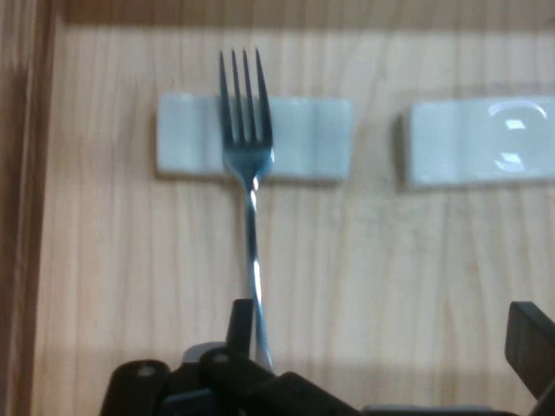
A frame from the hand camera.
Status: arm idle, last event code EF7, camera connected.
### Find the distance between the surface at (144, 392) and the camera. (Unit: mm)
About 112 millimetres.

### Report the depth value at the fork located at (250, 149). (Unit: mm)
About 305 millimetres.

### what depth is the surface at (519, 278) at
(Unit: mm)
About 311 millimetres.

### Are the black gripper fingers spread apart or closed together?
Spread apart

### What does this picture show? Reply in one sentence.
A metal fork lies across a white rectangular block on a pale wooden surface, with a second white block to the right and black gripper parts at the bottom edge.

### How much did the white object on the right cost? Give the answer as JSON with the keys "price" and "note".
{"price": null, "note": "The price can't be told from the photo."}

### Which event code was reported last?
EF7

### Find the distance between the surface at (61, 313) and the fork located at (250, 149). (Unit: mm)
About 145 millimetres.

